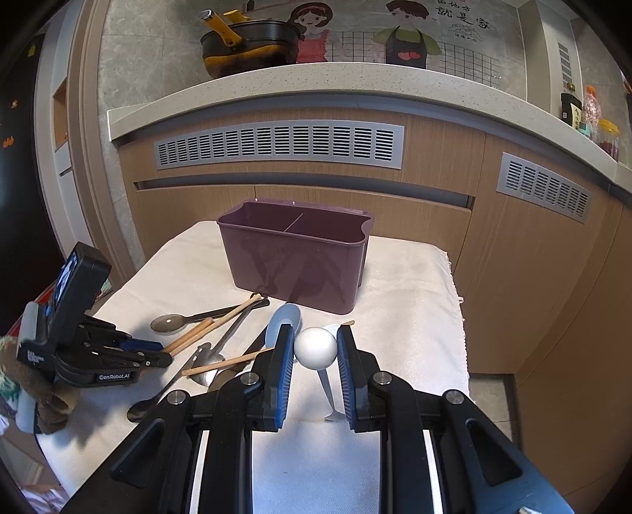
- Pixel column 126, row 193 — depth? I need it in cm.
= 58.1
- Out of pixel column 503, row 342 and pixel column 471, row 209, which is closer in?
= pixel column 471, row 209
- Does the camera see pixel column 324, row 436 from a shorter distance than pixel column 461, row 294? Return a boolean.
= true
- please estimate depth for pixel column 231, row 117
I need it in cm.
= 39.7
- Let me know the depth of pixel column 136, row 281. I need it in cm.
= 35.2
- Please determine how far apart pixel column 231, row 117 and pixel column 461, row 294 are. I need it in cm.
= 61.8
